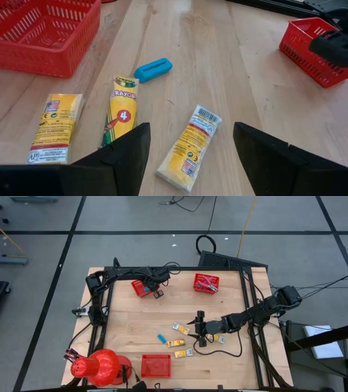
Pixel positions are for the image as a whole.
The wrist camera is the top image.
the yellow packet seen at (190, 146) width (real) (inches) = 1.3
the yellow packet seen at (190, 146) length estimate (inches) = 3.7
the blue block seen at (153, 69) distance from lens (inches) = 10.1
